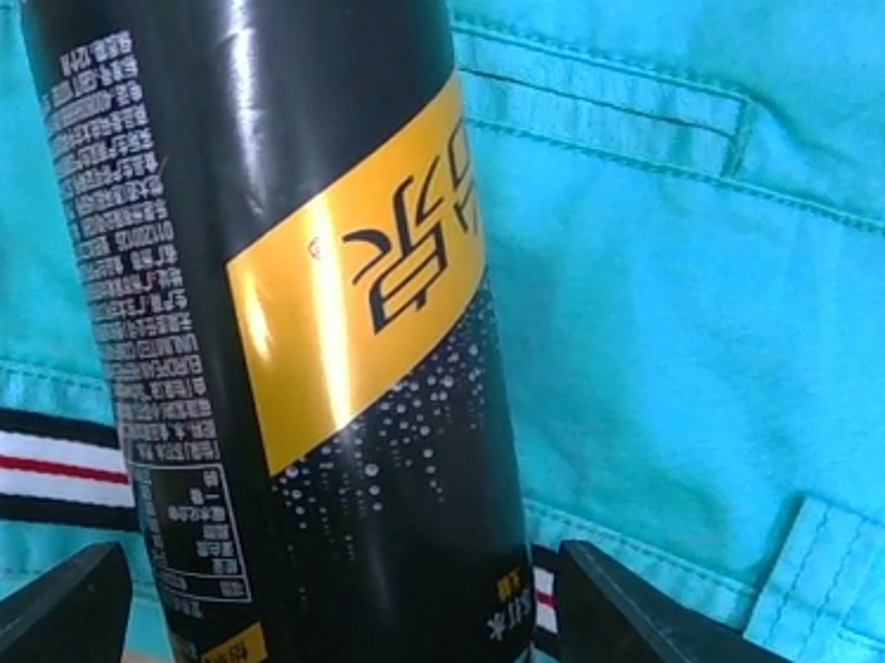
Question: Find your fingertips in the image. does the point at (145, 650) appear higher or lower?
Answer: Lower

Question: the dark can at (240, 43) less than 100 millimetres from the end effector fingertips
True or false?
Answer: True

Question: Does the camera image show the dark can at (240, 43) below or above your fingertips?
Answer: Above

